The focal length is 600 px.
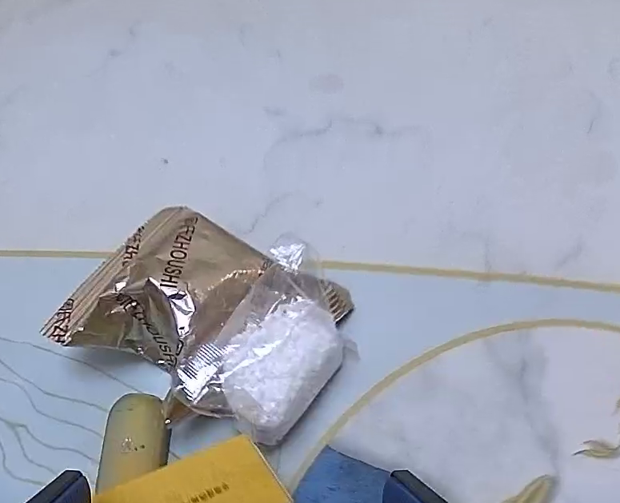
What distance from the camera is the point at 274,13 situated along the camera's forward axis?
39.8 centimetres

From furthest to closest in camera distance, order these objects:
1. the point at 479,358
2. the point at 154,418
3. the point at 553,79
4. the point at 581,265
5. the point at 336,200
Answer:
the point at 553,79
the point at 336,200
the point at 581,265
the point at 479,358
the point at 154,418

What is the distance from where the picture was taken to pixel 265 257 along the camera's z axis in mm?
229

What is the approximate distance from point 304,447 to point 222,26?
29.6 cm

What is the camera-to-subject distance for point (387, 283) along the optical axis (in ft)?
0.856

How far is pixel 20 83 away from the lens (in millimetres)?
383

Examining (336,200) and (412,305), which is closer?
(412,305)

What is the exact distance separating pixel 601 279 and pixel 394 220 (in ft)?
0.337

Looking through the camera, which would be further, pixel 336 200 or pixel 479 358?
pixel 336 200

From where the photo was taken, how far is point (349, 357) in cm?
24.1

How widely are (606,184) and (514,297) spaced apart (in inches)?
3.81

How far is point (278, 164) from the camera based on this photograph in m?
0.308

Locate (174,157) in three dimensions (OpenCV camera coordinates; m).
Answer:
(-0.073, -0.052, 0.318)

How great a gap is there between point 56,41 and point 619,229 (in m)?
0.400

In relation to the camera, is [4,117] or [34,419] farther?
[4,117]

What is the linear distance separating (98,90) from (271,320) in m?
0.234

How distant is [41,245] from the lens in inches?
11.37

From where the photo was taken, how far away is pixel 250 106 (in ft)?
1.108

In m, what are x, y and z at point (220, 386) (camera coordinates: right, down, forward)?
(-0.030, 0.046, 0.199)

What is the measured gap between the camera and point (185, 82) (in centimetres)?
35.8

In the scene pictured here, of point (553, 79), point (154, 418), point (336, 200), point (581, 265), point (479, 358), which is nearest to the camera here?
point (154, 418)

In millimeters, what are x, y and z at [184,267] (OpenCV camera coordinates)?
(-46, 5, 216)

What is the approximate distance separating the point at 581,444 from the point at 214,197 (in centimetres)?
20.5
